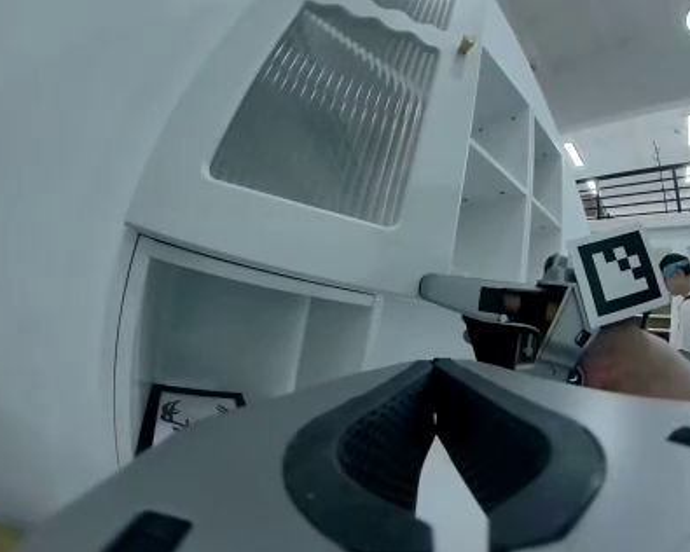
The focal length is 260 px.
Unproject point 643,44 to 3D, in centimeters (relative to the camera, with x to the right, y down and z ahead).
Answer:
(453.0, -361.9, 135.0)

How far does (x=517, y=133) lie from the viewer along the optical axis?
57.9cm

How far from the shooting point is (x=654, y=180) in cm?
214.6

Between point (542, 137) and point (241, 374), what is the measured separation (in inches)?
41.89

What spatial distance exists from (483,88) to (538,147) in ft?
1.128

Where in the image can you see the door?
[327,96]

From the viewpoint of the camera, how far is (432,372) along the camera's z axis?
0.105 meters

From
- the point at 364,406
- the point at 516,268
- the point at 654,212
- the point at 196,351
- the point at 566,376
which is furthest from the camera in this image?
the point at 654,212

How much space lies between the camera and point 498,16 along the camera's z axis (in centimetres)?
87.1

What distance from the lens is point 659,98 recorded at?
1.785 m

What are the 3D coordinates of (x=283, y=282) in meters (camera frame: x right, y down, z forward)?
(-0.065, 0.007, 0.294)

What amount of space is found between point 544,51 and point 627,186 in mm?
2893

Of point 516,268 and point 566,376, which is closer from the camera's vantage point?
point 566,376

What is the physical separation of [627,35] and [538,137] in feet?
16.195

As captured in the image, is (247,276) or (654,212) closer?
(247,276)

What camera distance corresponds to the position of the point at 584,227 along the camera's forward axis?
58.92 inches

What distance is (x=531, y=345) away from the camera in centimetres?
18.4

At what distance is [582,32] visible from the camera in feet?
6.278
